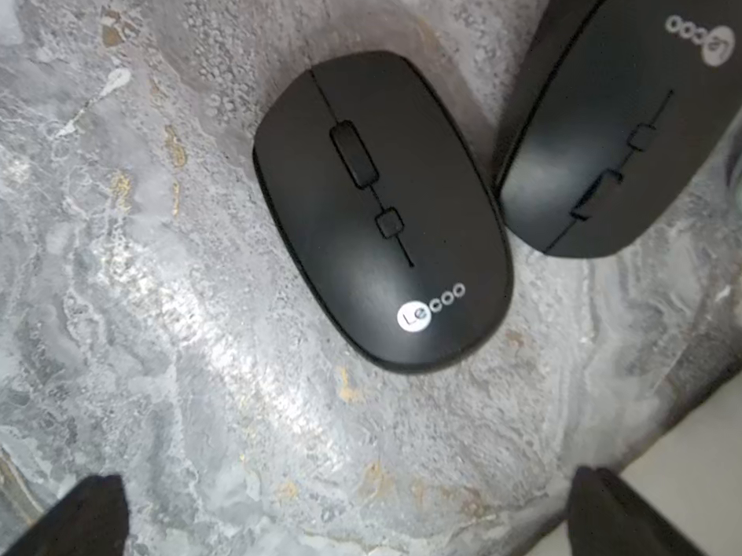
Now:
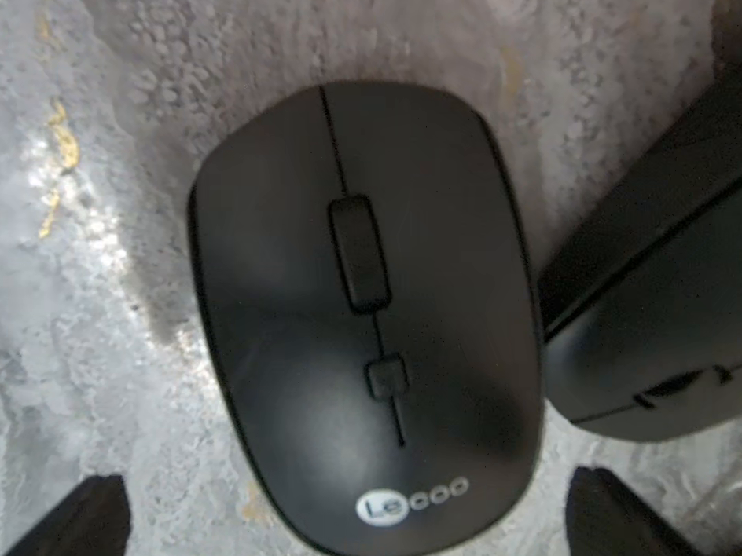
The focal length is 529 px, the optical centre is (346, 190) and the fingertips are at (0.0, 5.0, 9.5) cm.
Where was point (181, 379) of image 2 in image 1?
[276, 295]
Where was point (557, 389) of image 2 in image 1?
[519, 226]
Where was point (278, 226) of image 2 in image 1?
[304, 152]
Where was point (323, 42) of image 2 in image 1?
[307, 48]
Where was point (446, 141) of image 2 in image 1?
[388, 76]
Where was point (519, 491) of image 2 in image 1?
[507, 290]
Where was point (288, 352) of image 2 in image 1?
[329, 230]
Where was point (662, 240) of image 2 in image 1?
[539, 98]
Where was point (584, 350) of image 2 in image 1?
[522, 190]
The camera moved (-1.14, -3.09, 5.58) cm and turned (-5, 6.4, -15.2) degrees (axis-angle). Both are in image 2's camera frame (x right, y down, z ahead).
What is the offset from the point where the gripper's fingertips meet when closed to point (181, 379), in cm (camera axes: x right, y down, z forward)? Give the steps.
In image 1: (276, 295)
Lens distortion: small
With the camera's turn undone = (276, 295) rotated by (5, -6.4, 15.2) degrees = (197, 220)
Parallax in y = 220 − 379 = -159 px
Pixels from centre = 220 − 190 = 30 px
Depth = (focal length × move down − pixels from centre × move ahead) / parallax = (529 × (-3.09) − 30 × 5.58) / (-159) = (-1634.61 − 167.4) / (-159) = -1802.01 / (-159) = 11.3 cm
Right of the camera ≈ -3.5 cm
Down from the camera ≈ 3.8 cm
Offset = (right, down, depth) − fingertips = (-3.5, 3.8, 11.3) − (0.0, 5.0, 9.5) = (-3.5, -1.2, 1.8) cm
Between the fingers? no
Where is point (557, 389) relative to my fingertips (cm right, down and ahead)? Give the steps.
In image 1: (519, 226)
Lens distortion: small
With the camera's turn undone = (519, 226) rotated by (5, -6.4, 15.2) degrees = (447, 215)
Parallax in y = 215 − 389 = -174 px
Pixels from centre = 215 − 190 = 25 px
Depth = (focal length × move down − pixels from centre × move ahead) / parallax = (529 × (-3.09) − 25 × 5.58) / (-174) = (-1634.61 − 139.5) / (-174) = -1774.11 / (-174) = 10.2 cm
Right of the camera ≈ 4.1 cm
Down from the camera ≈ 3.6 cm
Offset = (right, down, depth) − fingertips = (4.1, 3.6, 10.2) − (0.0, 5.0, 9.5) = (4.1, -1.4, 0.7) cm
Between the fingers? maybe
